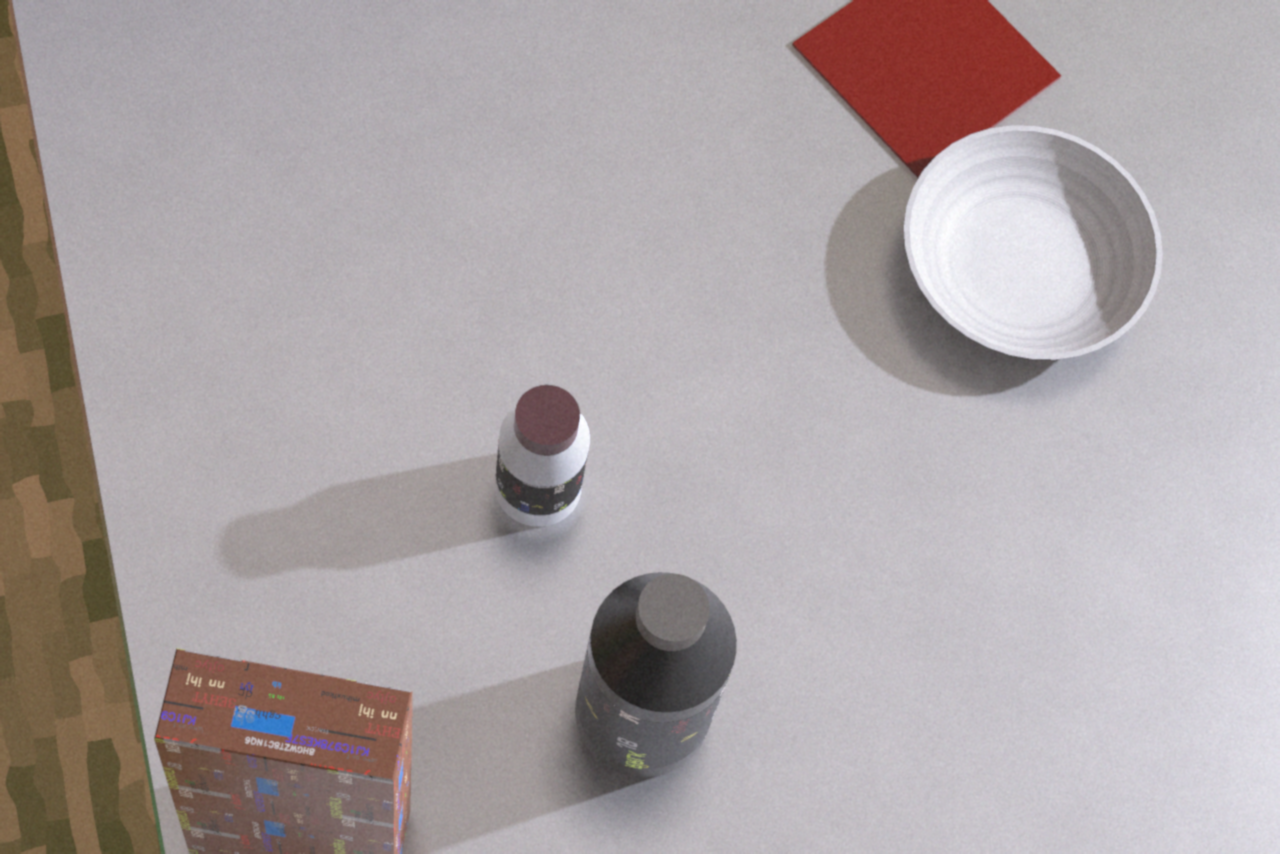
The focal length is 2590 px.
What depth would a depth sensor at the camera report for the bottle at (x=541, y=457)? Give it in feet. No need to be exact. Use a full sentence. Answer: From where the picture was taken, the bottle at (x=541, y=457) is about 4 feet away.
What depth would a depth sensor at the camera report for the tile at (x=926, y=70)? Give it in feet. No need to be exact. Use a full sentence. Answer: From where the picture was taken, the tile at (x=926, y=70) is about 4 feet away.
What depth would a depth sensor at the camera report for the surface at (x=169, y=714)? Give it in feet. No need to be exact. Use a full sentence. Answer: From where the picture was taken, the surface at (x=169, y=714) is about 3 feet away.
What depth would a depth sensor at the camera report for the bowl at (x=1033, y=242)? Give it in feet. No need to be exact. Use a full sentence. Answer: From where the picture was taken, the bowl at (x=1033, y=242) is about 4 feet away.
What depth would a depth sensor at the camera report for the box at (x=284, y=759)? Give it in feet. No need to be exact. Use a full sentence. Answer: From where the picture was taken, the box at (x=284, y=759) is about 3 feet away.
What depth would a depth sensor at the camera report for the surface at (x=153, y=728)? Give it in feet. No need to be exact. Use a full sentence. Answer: From where the picture was taken, the surface at (x=153, y=728) is about 4 feet away.
